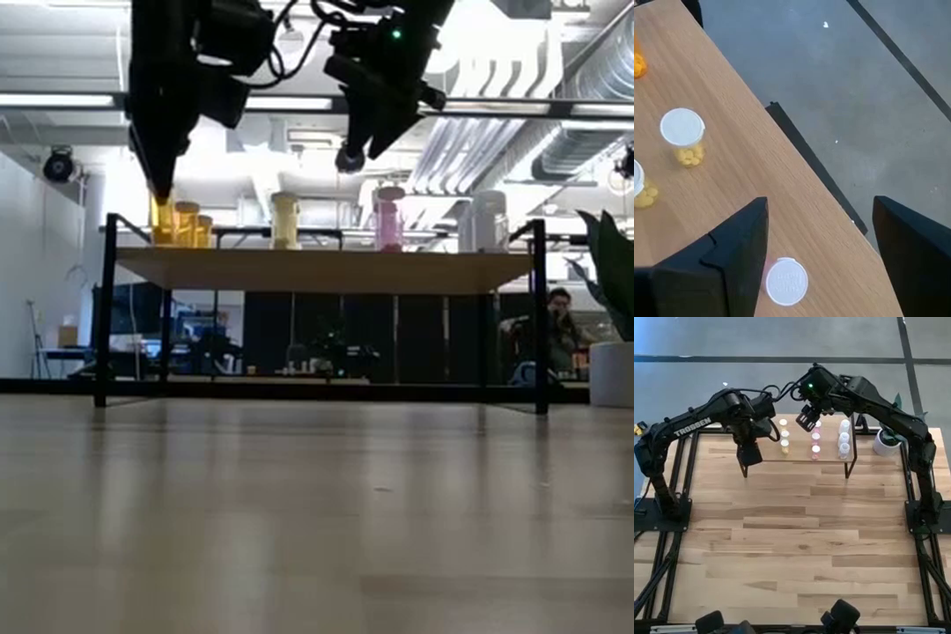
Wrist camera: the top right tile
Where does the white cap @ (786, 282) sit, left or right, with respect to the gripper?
Left.
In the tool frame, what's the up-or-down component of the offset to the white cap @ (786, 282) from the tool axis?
Down by 73 millimetres.
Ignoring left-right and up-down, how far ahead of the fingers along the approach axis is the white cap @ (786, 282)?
38 millimetres.
